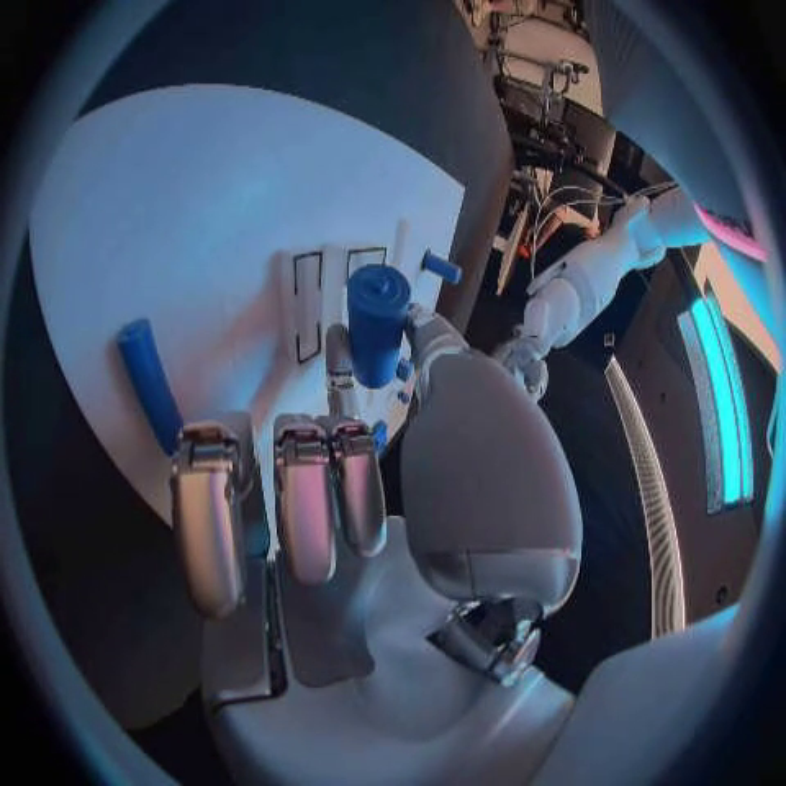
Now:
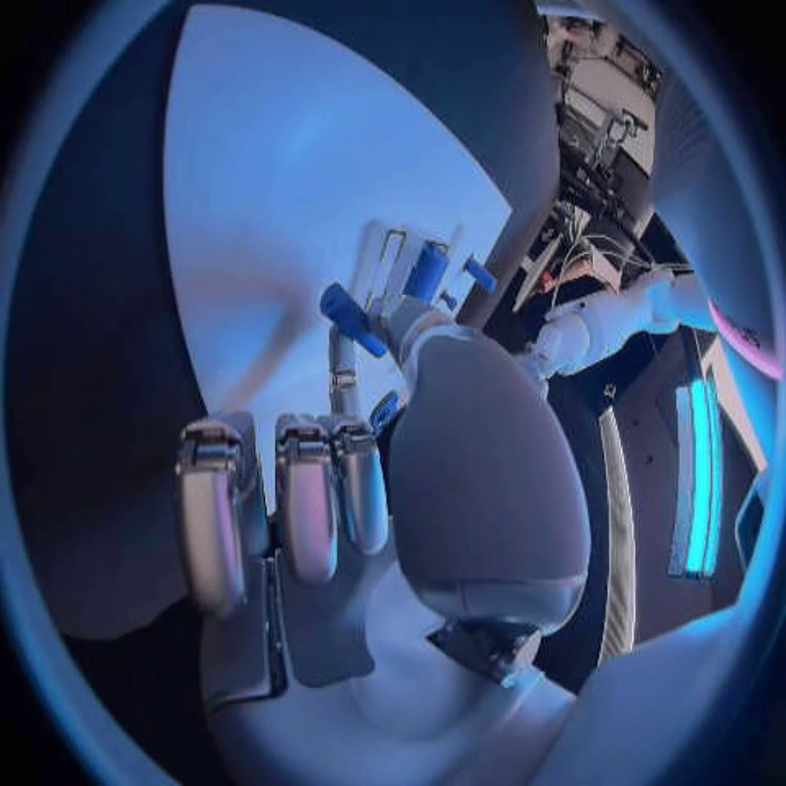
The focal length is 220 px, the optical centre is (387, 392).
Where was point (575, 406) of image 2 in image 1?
[578, 366]
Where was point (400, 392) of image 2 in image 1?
[387, 419]
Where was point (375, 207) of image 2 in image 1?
[276, 236]
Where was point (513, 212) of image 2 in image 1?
[467, 192]
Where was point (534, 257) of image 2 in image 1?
[506, 235]
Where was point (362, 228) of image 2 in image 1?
[267, 266]
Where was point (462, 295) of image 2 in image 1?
[432, 298]
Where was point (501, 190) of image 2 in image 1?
[445, 170]
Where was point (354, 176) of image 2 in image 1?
[235, 213]
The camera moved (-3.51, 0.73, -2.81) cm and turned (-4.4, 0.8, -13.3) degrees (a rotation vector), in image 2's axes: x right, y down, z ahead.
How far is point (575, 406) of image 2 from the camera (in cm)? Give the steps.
Match in image 1: (578, 366)
Lens distortion: too large to triangulate
Depth by eye: about 193.2 cm
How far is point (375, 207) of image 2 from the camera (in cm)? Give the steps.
Match in image 1: (276, 236)
Lens distortion: too large to triangulate
Depth by eye: about 11.8 cm
